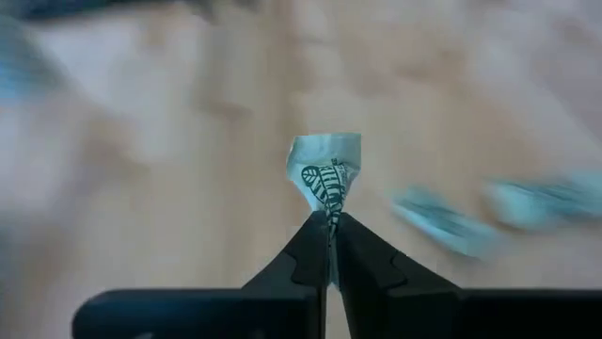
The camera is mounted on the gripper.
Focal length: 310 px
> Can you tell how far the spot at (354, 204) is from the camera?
17.7 cm
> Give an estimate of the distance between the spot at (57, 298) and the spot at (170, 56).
24.1 cm
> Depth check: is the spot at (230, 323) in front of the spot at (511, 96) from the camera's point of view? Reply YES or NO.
YES
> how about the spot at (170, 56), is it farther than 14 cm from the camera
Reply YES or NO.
YES
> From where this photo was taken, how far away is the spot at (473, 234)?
15.4 cm
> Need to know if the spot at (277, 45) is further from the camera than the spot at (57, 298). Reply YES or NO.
YES
